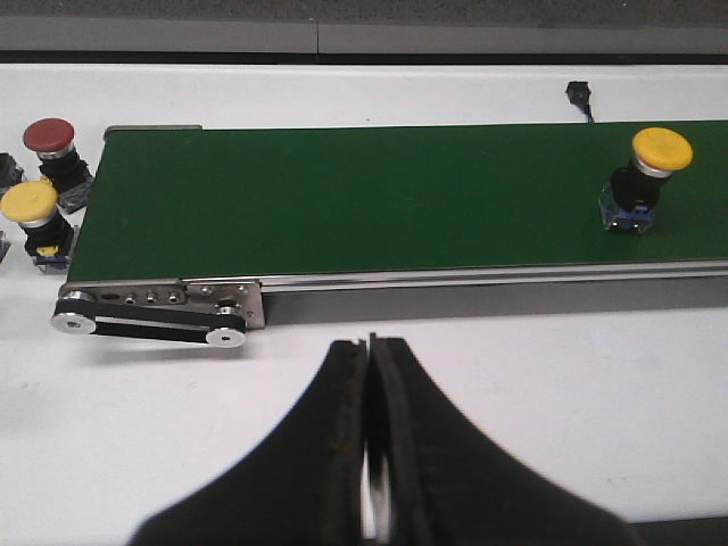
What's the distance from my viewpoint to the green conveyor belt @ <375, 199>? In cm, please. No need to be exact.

43 cm

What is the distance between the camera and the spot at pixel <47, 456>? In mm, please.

374 mm

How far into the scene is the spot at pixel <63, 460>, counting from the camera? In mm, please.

373 mm

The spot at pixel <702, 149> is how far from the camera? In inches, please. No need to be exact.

19 in

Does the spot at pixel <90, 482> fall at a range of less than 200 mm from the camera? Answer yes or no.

no

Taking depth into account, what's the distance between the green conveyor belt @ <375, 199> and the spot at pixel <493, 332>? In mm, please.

142 mm

